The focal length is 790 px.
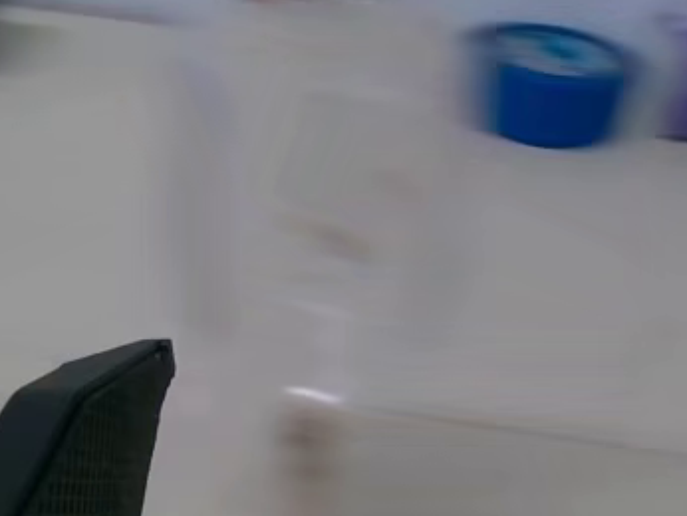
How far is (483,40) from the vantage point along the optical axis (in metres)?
0.607

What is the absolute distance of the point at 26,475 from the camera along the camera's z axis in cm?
6.5

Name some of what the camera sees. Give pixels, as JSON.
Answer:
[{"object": "glass", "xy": [310, 330]}]

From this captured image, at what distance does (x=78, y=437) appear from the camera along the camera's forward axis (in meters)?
0.072

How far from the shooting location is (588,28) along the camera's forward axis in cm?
60.2

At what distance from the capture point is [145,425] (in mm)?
92

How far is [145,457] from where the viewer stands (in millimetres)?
92

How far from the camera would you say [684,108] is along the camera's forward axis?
0.550 meters
